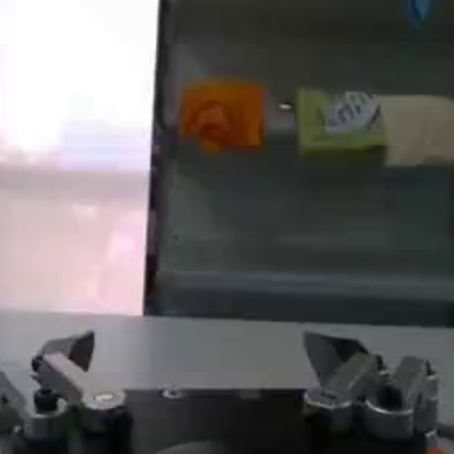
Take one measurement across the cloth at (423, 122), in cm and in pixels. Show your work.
Real size ~ 15.4 cm
Endpoints: (423, 96), (423, 164)
Size in pixels = 164 - 96 = 68 px
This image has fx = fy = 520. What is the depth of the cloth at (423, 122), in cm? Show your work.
Distance = focal length * real size / size in pixels = 520 * 15.4 / 68 = 117.8 cm
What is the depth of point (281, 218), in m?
1.552
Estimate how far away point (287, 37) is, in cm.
153.4
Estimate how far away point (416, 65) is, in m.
1.549
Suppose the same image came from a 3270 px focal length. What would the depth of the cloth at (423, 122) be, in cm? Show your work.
Distance = focal length * real size / size in pixels = 3270 * 15.4 / 68 = 740.6 cm
